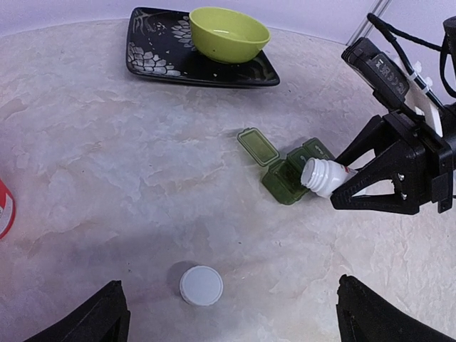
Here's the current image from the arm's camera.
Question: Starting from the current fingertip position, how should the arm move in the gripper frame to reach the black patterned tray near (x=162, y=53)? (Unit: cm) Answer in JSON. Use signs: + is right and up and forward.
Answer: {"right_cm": -8.7, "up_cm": 9.6, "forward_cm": 27.1}

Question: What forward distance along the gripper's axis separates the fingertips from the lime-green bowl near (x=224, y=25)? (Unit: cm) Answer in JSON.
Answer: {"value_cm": 33.5}

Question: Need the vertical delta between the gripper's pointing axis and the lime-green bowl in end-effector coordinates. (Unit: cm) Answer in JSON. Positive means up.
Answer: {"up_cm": 13.7}

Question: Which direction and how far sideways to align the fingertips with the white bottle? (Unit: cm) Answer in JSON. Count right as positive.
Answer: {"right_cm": 7.8}

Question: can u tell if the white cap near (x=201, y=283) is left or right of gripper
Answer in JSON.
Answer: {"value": "left"}

